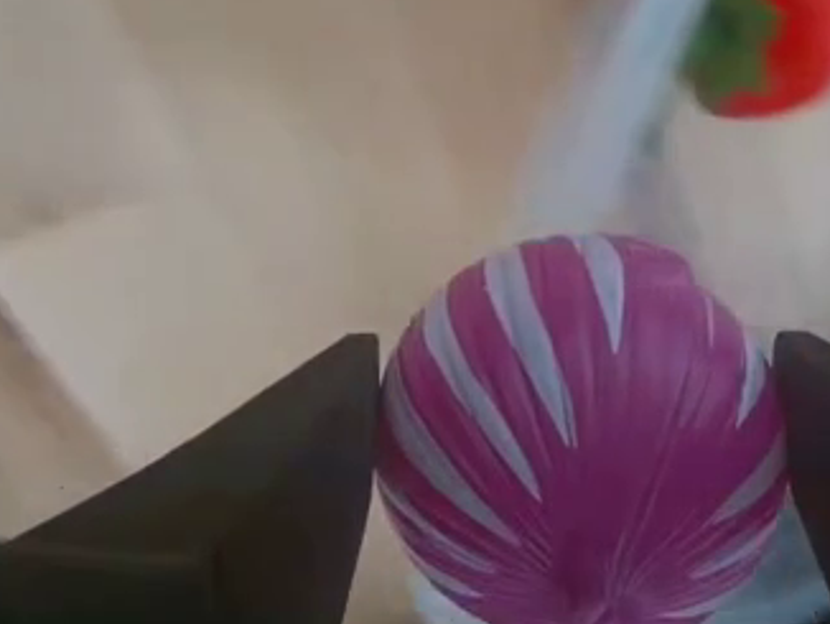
<question>What would you say the width of the purple-and-white striped ball is?</question>
<answer>~0.049 metres</answer>
<question>Please determine how far apart the red strawberry at (780, 31) and the purple-and-white striped ball at (581, 480) are.</question>
<answer>~0.092 metres</answer>
<question>What depth would a depth sensor at the camera report for the red strawberry?</question>
<answer>~0.146 metres</answer>
<question>From the camera, how far is the purple-and-white striped ball?</question>
<answer>~0.092 metres</answer>
